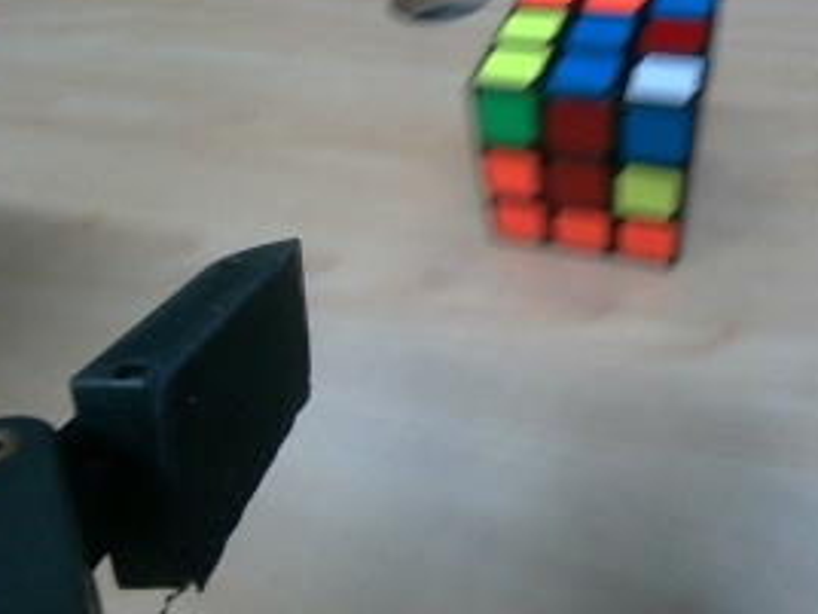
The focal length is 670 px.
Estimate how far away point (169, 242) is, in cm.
21.6
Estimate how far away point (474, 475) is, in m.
0.153
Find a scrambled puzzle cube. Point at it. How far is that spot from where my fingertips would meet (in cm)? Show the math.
Where the fingertips would meet: pixel (561, 285), depth ≈ 11.2 cm
Scrambled puzzle cube: pixel (593, 68), depth ≈ 16.6 cm
Forward = object depth − fingertip depth = 16.6 − 11.2 = 5.4 cm
Right of the fingertips ≈ 1.2 cm
Down from the fingertips ≈ -5.1 cm
Straight-line distance = √(forward² + right² + down²) = √(5.4² + 1.2² + (-5.1)²) = 7.5 cm
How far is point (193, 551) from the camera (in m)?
0.067
